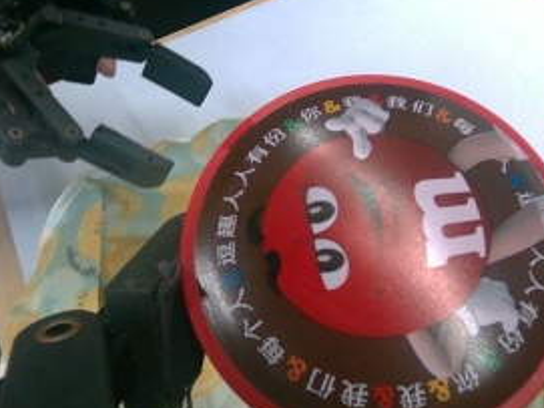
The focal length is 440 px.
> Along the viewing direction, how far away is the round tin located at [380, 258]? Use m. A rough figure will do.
0.07m, roughly.
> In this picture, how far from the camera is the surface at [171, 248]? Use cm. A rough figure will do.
8cm.
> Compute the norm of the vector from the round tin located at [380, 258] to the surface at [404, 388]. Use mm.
About 21mm, straight-line.
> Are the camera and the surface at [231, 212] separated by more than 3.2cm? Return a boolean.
true
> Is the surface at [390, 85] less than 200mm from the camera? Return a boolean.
true
